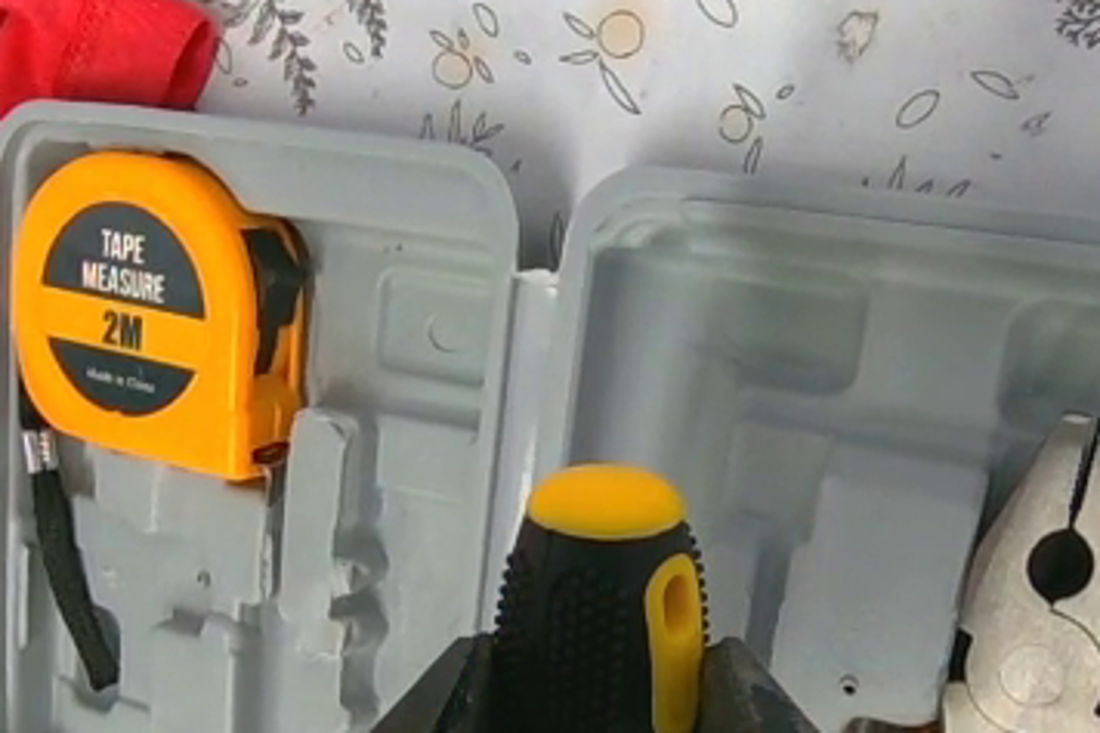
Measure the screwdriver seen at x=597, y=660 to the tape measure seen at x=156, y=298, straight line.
0.135 m.
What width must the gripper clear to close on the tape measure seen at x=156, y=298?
0.060 m.
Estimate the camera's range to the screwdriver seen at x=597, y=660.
0.134 m.
